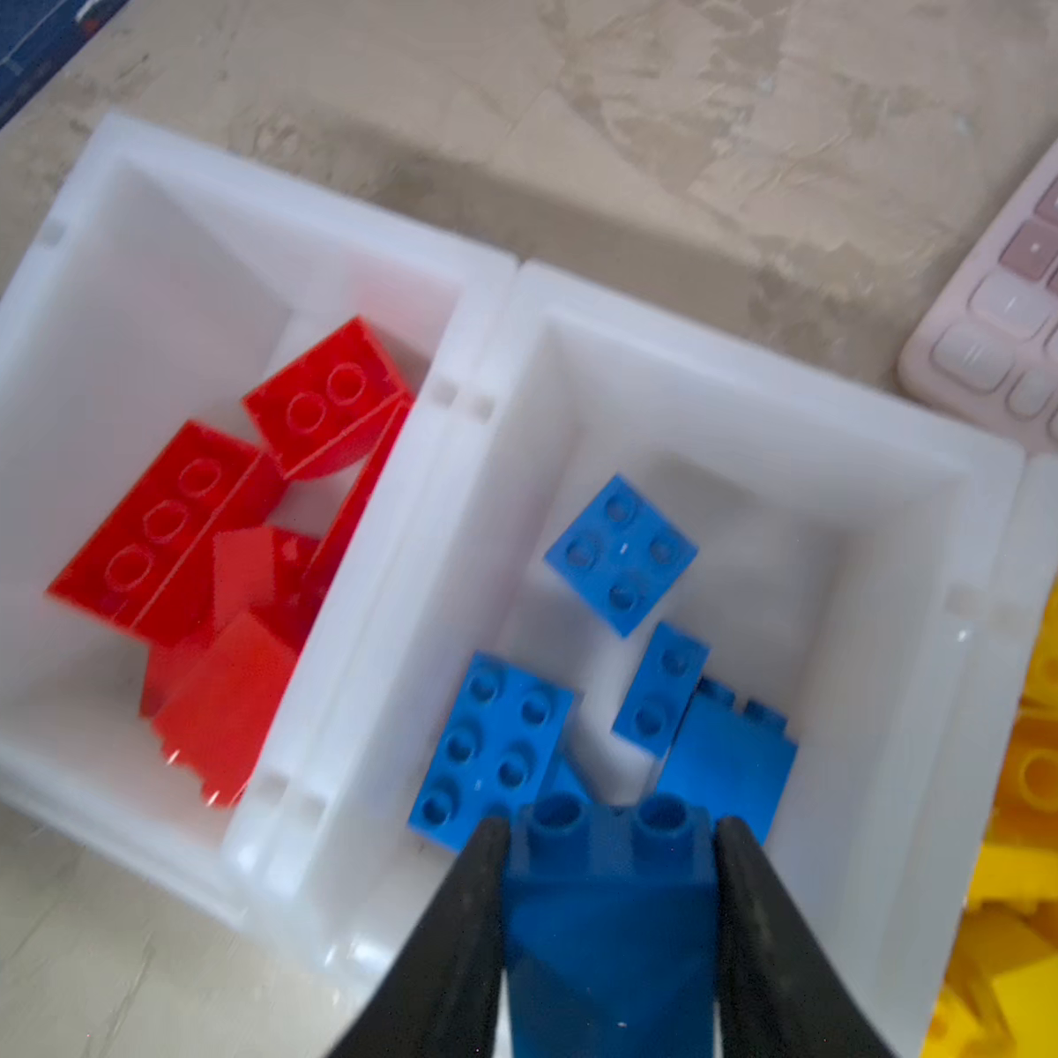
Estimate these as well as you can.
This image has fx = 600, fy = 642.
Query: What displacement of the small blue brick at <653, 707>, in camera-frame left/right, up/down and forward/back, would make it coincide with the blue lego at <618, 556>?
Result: left 0.01 m, up 0.04 m, forward 0.01 m
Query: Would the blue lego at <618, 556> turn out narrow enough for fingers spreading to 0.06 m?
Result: yes
